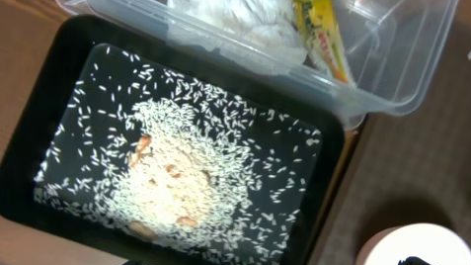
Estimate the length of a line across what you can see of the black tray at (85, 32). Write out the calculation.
Actual size: about 27.6 cm
Edge pixels: (25, 109), (320, 206)
Size in pixels = sqrt((320 - 25)^2 + (206 - 109)^2) = 311 px
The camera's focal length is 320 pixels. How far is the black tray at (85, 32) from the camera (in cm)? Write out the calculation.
Distance = focal length * actual size / size in pixels = 320 * 27.6 / 311 = 28.4 cm
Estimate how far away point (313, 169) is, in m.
0.338
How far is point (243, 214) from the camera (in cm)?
32.7
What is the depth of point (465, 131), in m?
0.362
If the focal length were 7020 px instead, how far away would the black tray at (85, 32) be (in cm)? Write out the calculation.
Distance = focal length * actual size / size in pixels = 7020 * 27.6 / 311 = 623.0 cm
